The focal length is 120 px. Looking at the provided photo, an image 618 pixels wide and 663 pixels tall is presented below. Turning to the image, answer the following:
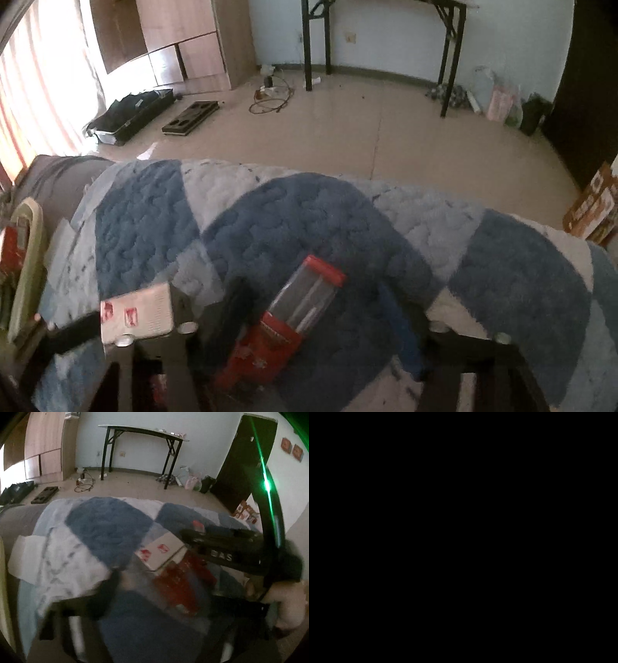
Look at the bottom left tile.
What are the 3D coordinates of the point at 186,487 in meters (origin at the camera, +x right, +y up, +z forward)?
(0.572, 0.902, 1.834)

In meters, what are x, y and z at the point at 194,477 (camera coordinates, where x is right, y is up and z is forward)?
(0.683, 1.048, 1.708)

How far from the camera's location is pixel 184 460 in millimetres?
1637

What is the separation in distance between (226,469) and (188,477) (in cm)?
82.2

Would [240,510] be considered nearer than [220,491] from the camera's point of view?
Yes

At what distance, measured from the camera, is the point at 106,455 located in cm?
142.9

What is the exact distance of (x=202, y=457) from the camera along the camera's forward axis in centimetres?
157.8

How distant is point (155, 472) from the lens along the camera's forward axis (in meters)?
1.81

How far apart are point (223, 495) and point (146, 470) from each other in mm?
1442

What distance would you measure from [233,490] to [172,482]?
1064 mm

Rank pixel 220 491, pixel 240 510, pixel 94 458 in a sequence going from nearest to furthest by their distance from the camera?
1. pixel 240 510
2. pixel 94 458
3. pixel 220 491

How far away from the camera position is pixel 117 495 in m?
1.18

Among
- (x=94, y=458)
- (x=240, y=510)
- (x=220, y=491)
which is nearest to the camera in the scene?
(x=240, y=510)

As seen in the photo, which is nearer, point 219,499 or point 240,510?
point 240,510

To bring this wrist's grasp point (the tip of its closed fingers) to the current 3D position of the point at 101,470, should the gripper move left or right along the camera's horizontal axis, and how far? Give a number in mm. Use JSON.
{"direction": "left", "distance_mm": 679}

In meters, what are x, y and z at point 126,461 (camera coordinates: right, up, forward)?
(-0.440, 1.287, 1.601)

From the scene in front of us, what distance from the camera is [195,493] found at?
71.74 inches

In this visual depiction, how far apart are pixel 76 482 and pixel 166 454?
1429mm

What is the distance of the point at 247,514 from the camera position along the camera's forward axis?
3.335 ft

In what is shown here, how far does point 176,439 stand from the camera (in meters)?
1.07

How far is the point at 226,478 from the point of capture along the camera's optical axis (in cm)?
162.0

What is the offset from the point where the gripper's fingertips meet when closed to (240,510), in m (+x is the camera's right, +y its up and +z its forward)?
(1.068, 0.400, 1.001)

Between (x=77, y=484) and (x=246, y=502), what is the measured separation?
2.08m

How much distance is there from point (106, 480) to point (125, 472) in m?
0.51

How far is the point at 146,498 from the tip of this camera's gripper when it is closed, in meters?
1.26
